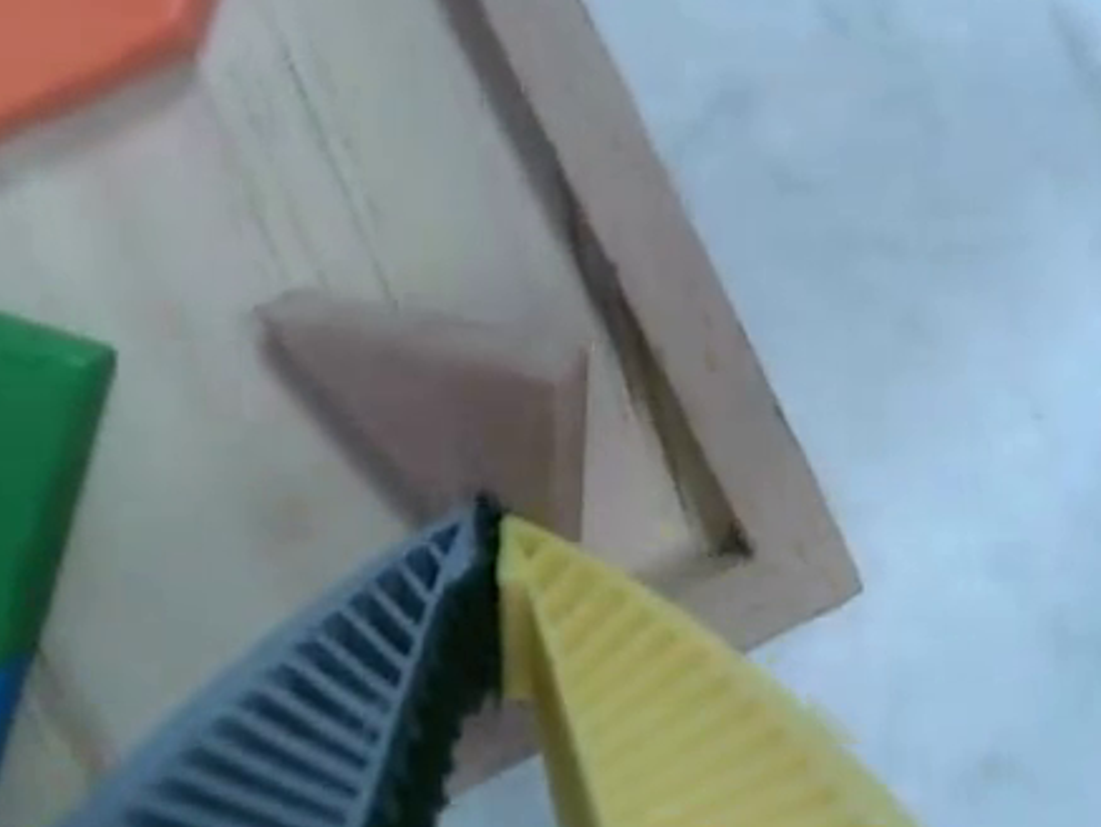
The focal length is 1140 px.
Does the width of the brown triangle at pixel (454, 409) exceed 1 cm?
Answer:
yes
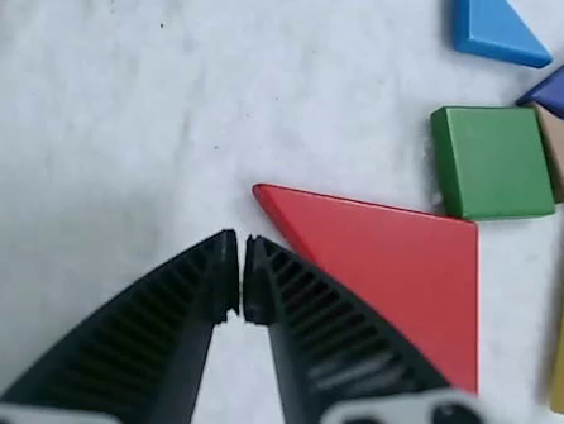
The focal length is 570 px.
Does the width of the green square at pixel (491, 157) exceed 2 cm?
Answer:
yes
